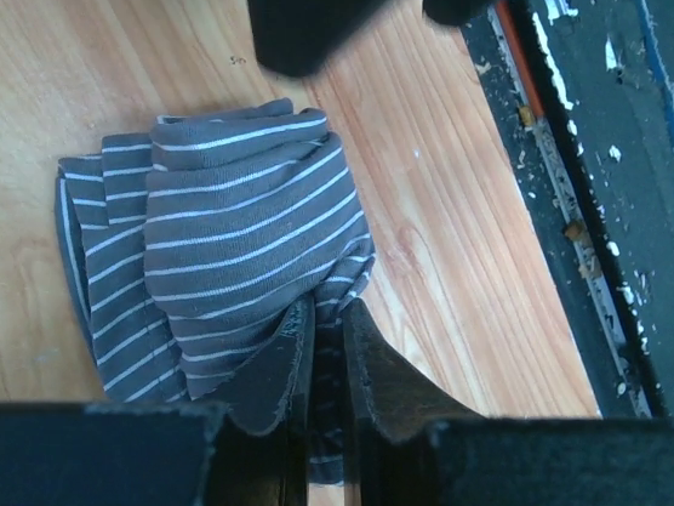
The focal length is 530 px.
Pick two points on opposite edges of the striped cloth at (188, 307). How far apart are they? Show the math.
Physical size: about 7.8 cm
Edge pixels: (82, 322), (366, 283)
Apparent size = sqrt((366 - 82)^2 + (322 - 283)^2) = 287 px
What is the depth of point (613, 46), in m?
0.23
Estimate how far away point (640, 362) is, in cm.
25.3
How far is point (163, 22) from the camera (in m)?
0.15
